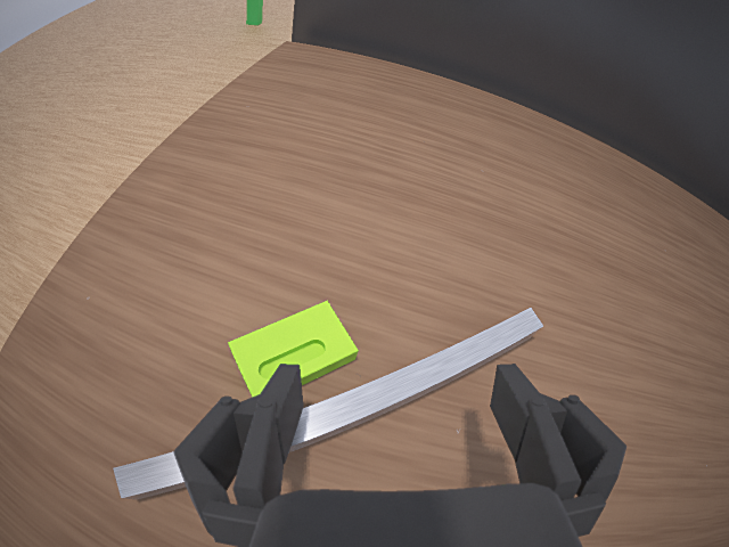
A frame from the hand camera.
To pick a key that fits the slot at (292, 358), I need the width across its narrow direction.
about 1.1 cm
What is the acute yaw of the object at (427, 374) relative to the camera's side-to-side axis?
about 26°
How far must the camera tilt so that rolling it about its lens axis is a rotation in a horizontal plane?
about 36°
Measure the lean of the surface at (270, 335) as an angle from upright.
about 90°
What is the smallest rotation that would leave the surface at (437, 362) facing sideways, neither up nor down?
about 90°
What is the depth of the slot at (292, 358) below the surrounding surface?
about 0.6 cm
